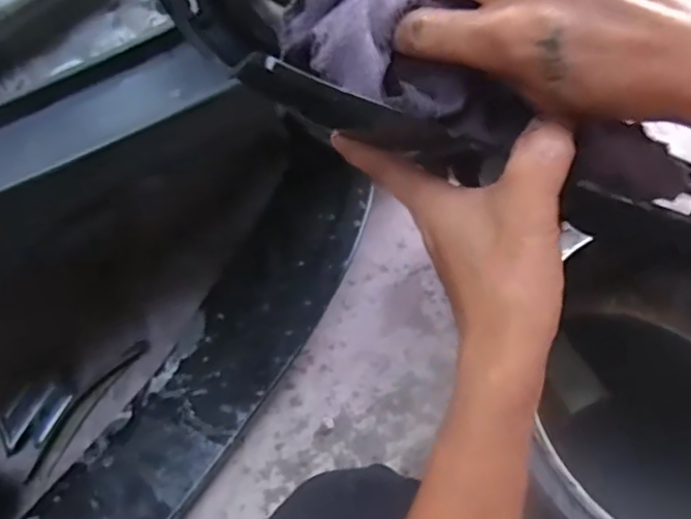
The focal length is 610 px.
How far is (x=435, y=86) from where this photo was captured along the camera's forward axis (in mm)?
305

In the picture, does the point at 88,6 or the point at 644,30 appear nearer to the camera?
the point at 644,30

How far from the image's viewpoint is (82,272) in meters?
0.925

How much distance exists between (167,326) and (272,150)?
317mm

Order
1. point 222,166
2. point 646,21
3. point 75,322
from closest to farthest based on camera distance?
point 646,21 → point 222,166 → point 75,322

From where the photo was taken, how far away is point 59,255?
0.901 m

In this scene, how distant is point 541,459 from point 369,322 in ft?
1.628

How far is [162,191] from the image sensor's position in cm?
87.3

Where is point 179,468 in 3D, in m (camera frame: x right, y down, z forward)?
(-0.210, 0.264, 0.779)

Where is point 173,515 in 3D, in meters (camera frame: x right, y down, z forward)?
(-0.211, 0.313, 0.755)

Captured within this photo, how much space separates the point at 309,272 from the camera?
0.906 m

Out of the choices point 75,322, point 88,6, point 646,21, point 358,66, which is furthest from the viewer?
point 75,322

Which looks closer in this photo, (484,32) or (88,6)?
(484,32)

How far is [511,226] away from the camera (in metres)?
0.280

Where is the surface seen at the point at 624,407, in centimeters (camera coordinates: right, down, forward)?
(29.6, 15.7, 63.8)

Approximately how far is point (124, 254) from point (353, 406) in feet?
1.359

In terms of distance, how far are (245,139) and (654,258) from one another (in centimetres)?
53.9

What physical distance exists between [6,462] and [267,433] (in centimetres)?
36.6

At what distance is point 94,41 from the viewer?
2.058 ft

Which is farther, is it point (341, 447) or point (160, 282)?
point (160, 282)

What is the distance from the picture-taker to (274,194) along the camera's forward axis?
2.881 feet

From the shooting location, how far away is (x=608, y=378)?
648 millimetres

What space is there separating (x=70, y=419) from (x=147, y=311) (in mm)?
191
